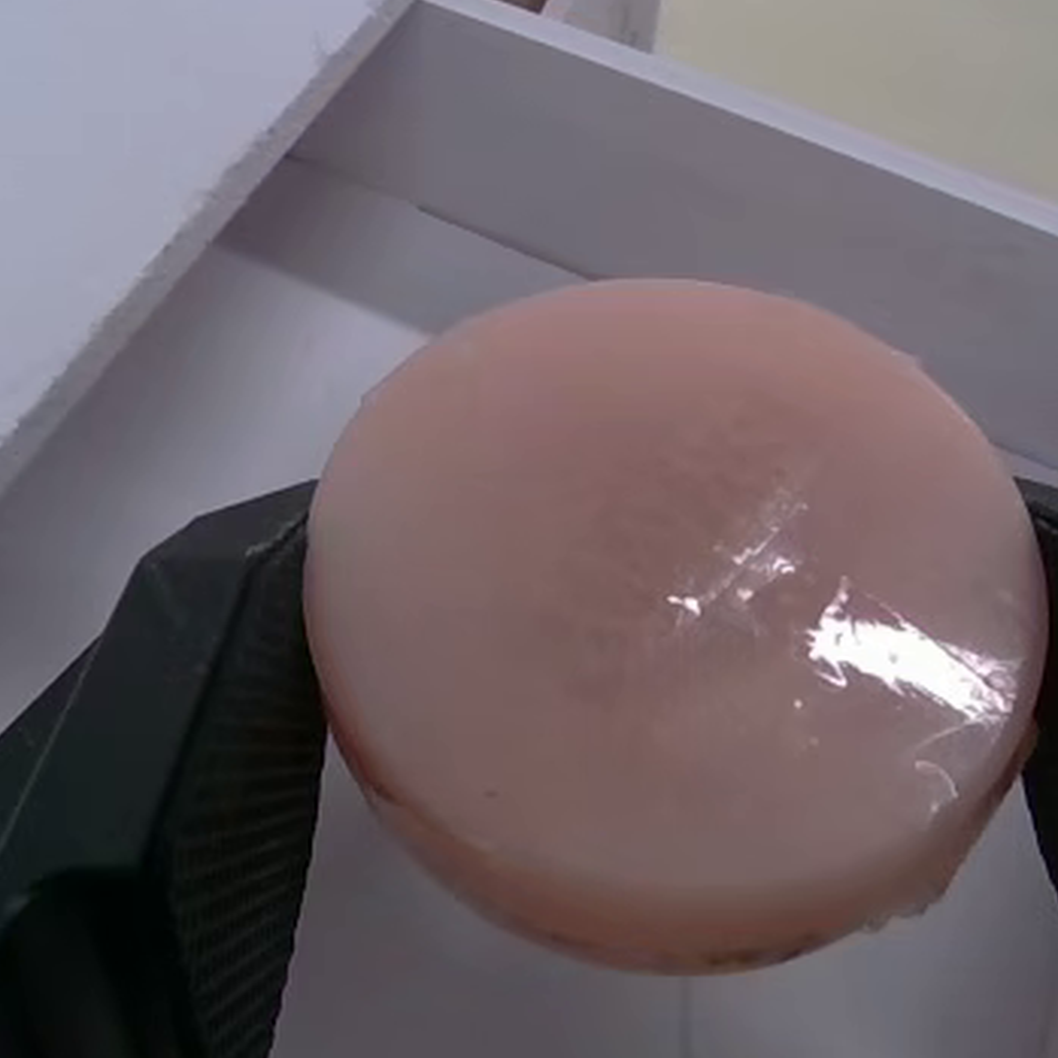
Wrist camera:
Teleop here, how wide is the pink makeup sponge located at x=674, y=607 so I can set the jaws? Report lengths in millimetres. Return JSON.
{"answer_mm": 52}
